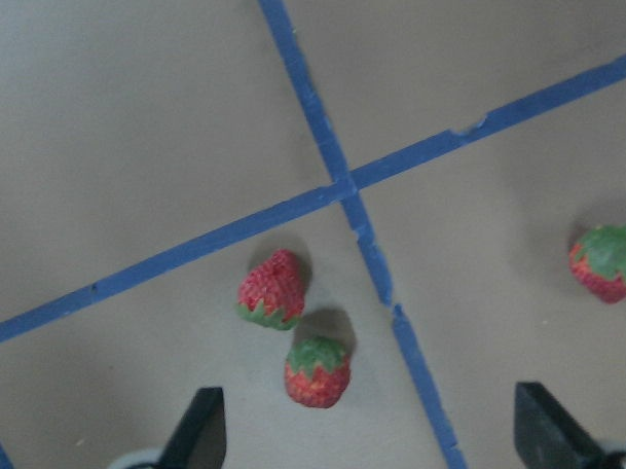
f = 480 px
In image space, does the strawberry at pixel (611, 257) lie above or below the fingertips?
above

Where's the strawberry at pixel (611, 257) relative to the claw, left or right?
right

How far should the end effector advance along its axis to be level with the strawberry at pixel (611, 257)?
4.2 cm

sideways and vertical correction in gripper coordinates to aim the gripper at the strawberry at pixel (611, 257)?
right: 10.4 cm, up: 4.0 cm

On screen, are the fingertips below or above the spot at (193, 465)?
above

